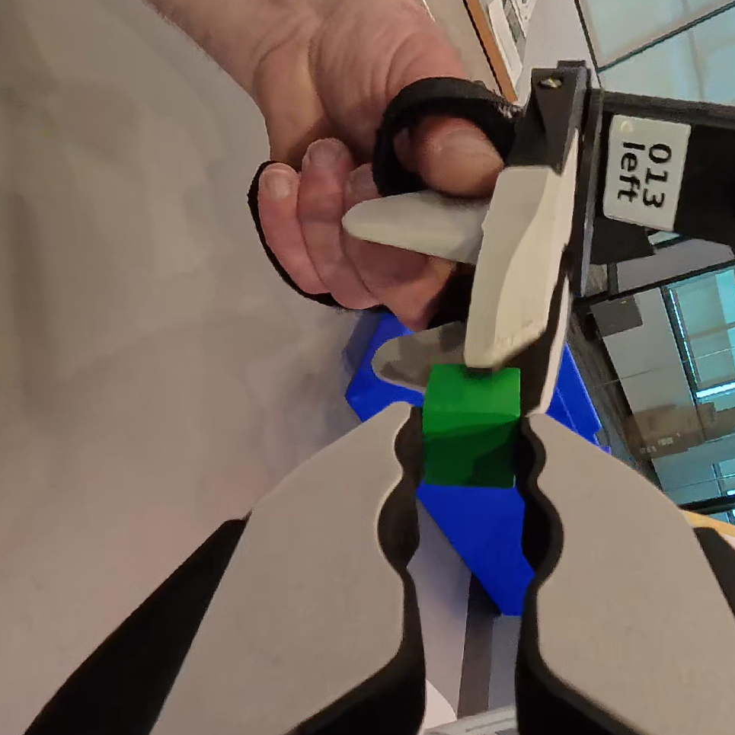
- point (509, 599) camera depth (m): 0.485
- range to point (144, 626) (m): 0.079
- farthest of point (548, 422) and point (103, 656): point (548, 422)
